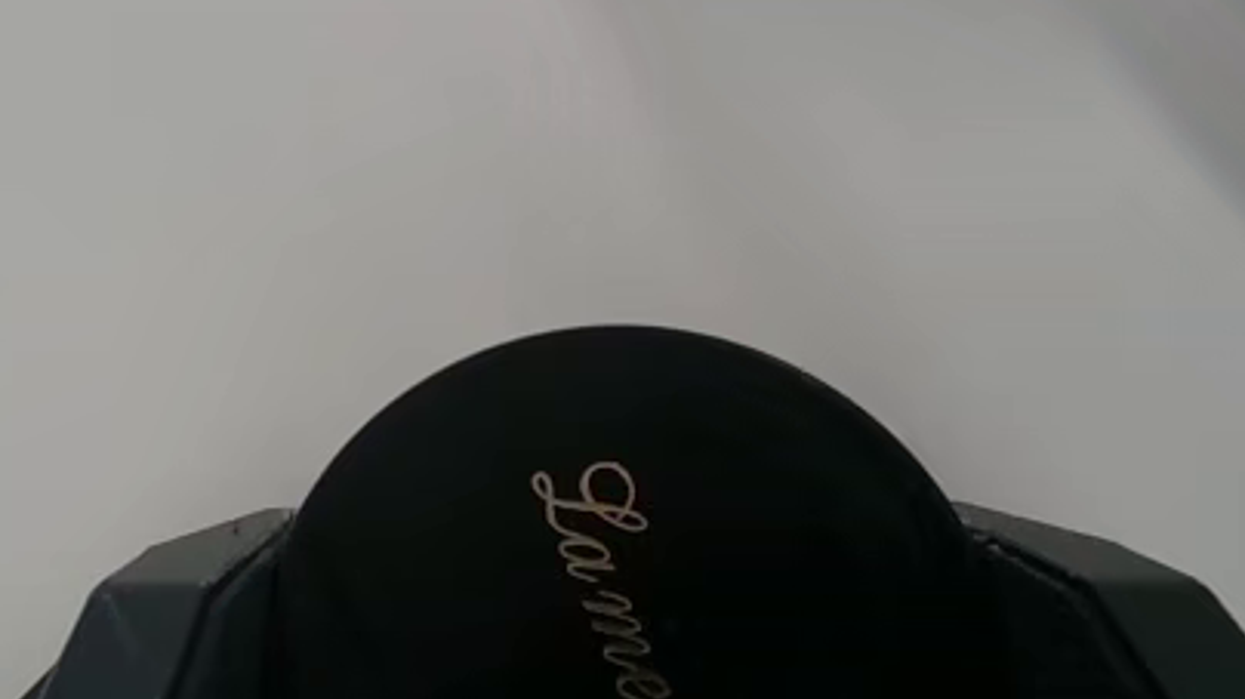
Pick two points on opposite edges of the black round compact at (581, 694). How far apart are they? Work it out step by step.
Real span ≈ 4.7 cm
Edge pixels: (281, 694), (1000, 694)
Apparent span = 1000 - 281 = 719 px
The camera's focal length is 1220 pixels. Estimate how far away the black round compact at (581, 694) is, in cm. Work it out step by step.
Distance = focal length × real span / apparent span = 1220 × 4.7 / 719 = 8.0 cm
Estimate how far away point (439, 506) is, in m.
0.083
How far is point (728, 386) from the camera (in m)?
0.085
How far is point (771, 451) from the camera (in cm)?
8.3
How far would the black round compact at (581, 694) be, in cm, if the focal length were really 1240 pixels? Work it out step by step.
Distance = focal length × real span / apparent span = 1240 × 4.7 / 719 = 8.1 cm
